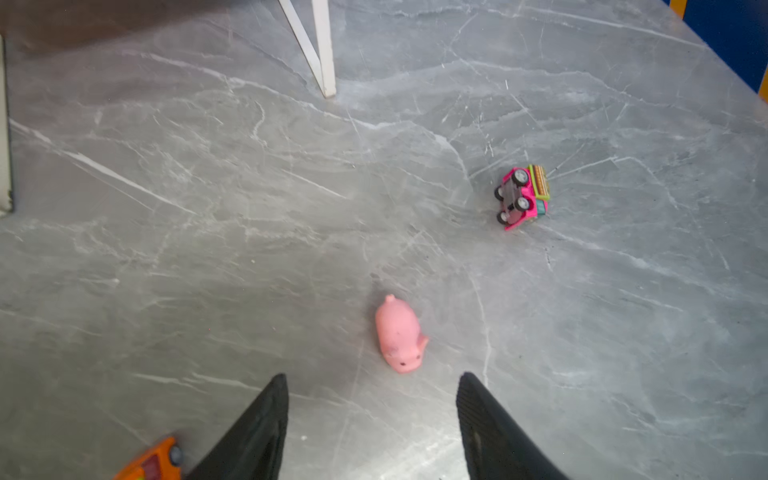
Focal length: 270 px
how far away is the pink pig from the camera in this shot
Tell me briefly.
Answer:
The depth is 179 mm.
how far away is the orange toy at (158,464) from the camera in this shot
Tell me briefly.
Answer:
The depth is 157 mm.
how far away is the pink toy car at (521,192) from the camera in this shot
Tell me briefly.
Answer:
The depth is 217 mm.
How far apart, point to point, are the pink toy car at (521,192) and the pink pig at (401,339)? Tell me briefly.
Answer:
Best guess: 145 mm.
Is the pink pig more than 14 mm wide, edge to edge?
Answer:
yes
